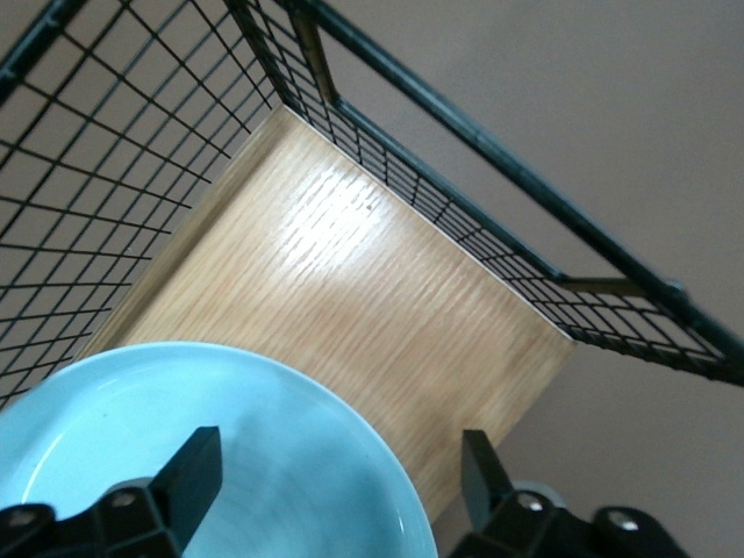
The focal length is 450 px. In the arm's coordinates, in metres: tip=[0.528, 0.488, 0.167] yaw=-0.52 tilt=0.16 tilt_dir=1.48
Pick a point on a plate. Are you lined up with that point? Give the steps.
Plate: pixel (116, 431)
Where the gripper would land: (346, 441)
Offset right in the image ≈ -0.091 m
Offset up in the image ≈ 0.001 m
Image right, in the arm's axes = (cos(yaw), sin(yaw)) = (cos(-0.52), sin(-0.52)) = (0.868, -0.497)
Image up, in the arm's axes = (-sin(yaw), cos(yaw)) = (0.497, 0.868)
Move = offset right × image right + offset up × image up = -0.091 × (0.868, -0.497) + 0.001 × (0.497, 0.868) = (-0.078, 0.046) m
New position = tip + move = (0.528, 0.488) + (-0.078, 0.046) = (0.450, 0.534) m
Distance to move = √((-0.078)² + 0.046²) = 0.091 m
Lined up (within 0.02 m)? 0.091 ≥ 0.02, so no
